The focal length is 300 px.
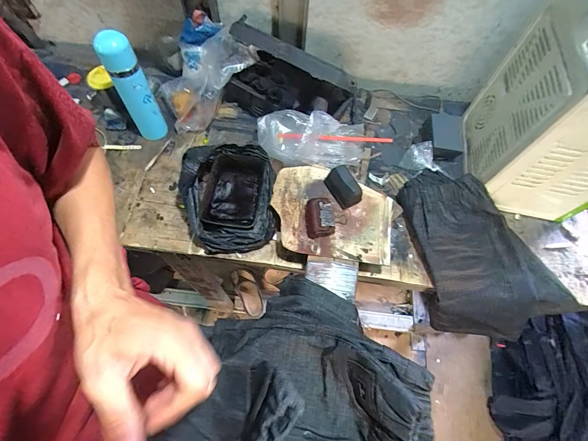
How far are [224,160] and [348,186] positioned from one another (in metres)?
0.286

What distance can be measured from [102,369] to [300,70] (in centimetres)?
62.5

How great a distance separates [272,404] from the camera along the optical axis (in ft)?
0.942

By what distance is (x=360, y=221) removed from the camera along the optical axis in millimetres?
604

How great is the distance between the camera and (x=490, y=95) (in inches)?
27.32

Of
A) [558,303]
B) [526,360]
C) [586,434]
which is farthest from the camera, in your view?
[526,360]

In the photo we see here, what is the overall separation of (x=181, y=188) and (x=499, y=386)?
1.513m

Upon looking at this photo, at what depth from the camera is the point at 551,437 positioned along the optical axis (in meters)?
1.092

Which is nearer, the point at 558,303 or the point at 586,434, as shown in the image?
the point at 558,303

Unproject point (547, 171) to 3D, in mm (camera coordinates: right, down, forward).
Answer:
(488, -94, 577)

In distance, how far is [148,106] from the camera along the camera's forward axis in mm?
648

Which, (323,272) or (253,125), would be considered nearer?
(323,272)

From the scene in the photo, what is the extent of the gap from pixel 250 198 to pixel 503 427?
1413mm

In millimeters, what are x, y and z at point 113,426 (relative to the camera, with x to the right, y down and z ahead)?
(-131, 149, 217)

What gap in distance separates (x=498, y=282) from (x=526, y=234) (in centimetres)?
16.7

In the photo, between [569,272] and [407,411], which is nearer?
[407,411]

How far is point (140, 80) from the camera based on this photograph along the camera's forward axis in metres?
0.607

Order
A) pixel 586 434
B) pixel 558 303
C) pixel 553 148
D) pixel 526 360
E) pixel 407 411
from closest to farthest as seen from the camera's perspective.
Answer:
pixel 407 411, pixel 553 148, pixel 558 303, pixel 586 434, pixel 526 360

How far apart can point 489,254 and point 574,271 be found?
215 mm

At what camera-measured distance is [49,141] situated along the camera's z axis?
0.268 metres

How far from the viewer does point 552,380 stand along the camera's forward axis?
3.746 ft

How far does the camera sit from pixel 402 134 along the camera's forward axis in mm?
795

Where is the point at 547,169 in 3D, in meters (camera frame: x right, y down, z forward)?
(0.486, -0.097, 0.573)
